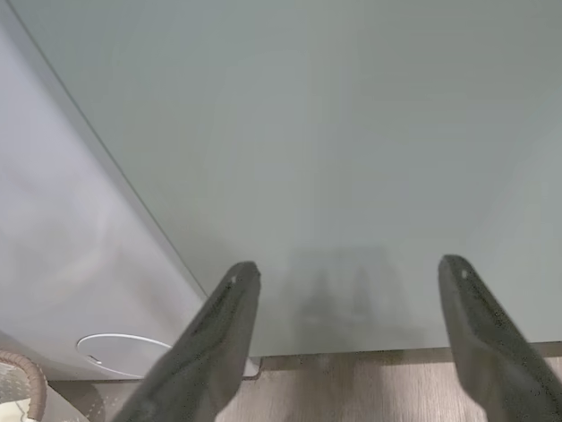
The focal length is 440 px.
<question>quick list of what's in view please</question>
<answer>grey-green panel, white appliance-like unit, basket, floor, gripper fingers</answer>
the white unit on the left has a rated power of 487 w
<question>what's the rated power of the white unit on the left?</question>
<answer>the white unit is rated at 487 w.</answer>
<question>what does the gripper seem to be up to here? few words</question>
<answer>unclear, facing a flat panel with nothing held</answer>
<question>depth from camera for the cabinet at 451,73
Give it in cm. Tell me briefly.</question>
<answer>Maybe 19.2 cm.</answer>
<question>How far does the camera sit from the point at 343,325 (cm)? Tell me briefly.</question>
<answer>37.8 cm from the camera.</answer>
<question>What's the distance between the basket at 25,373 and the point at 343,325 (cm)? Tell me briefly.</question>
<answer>About 28.6 cm apart.</answer>
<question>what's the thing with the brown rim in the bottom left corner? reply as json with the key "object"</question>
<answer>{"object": "basket"}</answer>
